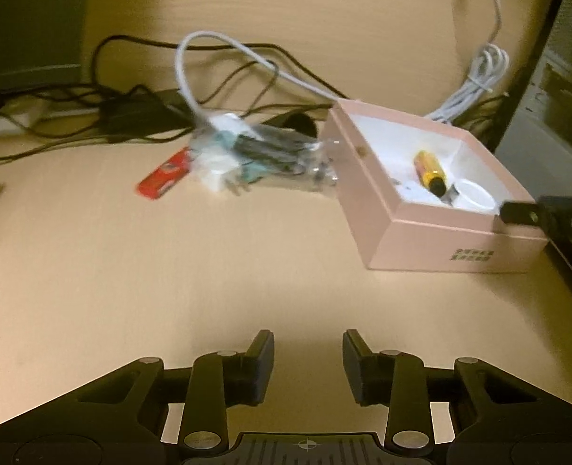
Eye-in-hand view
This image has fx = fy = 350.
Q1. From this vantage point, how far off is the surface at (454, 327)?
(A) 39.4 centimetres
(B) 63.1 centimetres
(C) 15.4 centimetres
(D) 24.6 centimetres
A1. D

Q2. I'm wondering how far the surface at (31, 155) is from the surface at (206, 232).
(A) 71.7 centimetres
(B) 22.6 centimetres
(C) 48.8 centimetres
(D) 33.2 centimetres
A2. B

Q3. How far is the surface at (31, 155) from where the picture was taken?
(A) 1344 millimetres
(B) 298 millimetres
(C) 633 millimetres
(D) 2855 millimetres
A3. B

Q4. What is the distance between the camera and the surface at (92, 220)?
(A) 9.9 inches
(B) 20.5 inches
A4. A

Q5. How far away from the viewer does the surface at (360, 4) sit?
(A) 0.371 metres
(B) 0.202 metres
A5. A

